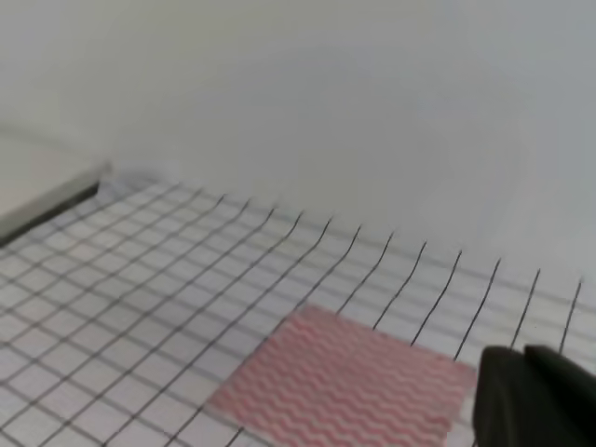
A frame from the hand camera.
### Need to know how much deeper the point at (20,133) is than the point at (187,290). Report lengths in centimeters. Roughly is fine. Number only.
36

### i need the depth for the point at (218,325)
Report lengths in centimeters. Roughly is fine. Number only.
71

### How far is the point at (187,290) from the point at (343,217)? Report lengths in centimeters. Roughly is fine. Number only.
25

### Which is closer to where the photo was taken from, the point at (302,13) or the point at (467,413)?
point at (467,413)

